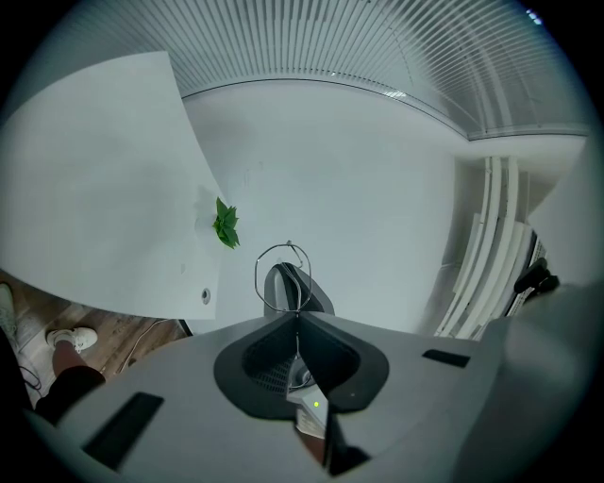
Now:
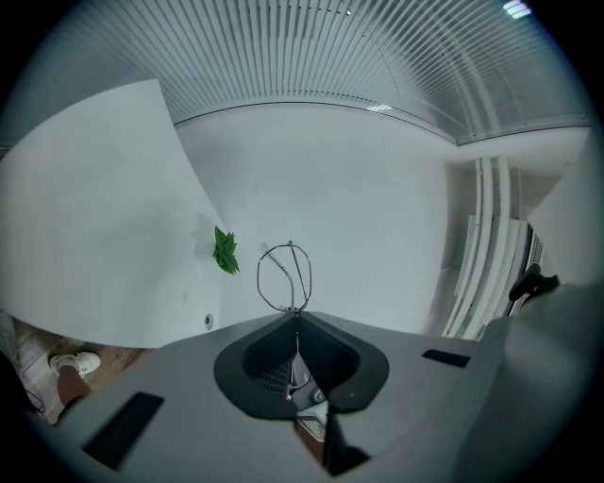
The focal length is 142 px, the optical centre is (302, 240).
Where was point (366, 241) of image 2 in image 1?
[369, 227]
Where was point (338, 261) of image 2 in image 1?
[339, 245]
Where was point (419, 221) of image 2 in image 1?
[424, 212]
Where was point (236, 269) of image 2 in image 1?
[236, 242]
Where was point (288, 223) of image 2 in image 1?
[291, 202]
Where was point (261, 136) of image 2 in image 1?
[269, 113]
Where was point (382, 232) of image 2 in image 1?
[386, 219]
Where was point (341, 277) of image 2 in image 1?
[341, 261]
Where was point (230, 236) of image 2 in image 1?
[232, 209]
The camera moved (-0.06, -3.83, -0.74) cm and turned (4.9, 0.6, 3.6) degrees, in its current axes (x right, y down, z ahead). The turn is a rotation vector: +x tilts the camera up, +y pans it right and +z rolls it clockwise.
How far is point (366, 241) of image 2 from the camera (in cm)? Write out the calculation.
Same point in image 1: (369, 227)
Lens distortion: small
With the camera's turn undone = (369, 227) rotated by (-4.9, -0.6, -3.6) degrees = (366, 235)
Parallax in y = 235 - 241 = -6 px, too small to triangulate
Depth by eye ≈ 77.0 cm
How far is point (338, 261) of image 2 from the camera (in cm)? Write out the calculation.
Same point in image 1: (339, 245)
Lens distortion: small
With the camera's turn undone = (339, 245) rotated by (-4.9, -0.6, -3.6) degrees = (338, 255)
Parallax in y = 255 - 261 = -6 px, too small to triangulate
Depth by eye ≈ 75.2 cm
